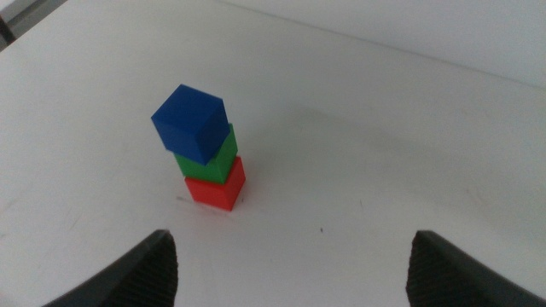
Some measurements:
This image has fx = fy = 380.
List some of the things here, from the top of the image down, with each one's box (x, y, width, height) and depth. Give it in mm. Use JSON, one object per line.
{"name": "blue cube", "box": [152, 84, 78, 81], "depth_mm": 358}
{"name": "green cube", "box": [175, 124, 63, 60], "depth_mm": 406}
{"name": "red cube", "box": [185, 156, 61, 55], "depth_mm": 439}

